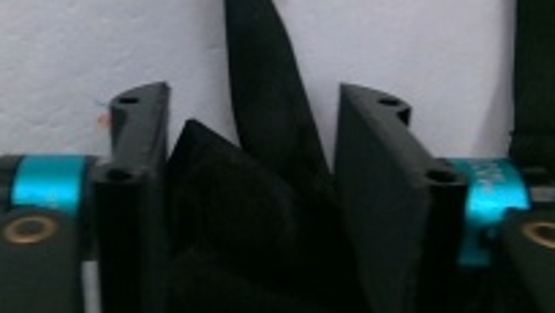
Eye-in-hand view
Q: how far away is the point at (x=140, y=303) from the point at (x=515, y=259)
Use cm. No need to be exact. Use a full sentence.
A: In the real scene, the point at (x=515, y=259) and the point at (x=140, y=303) are separated by 4 centimeters, point to point.
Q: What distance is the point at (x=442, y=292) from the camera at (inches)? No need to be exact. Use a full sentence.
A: From the lens, the point at (x=442, y=292) is about 3 inches away.
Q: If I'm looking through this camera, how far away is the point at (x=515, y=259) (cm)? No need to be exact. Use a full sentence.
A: From the viewpoint of this photo, the point at (x=515, y=259) is 7 centimeters away.
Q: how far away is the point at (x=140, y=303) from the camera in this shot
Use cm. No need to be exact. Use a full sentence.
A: The point at (x=140, y=303) appears at a camera distance of 7 centimeters.
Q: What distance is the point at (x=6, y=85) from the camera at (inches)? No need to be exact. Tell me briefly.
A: The point at (x=6, y=85) is at a depth of 4 inches.
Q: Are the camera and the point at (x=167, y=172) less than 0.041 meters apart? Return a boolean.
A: false
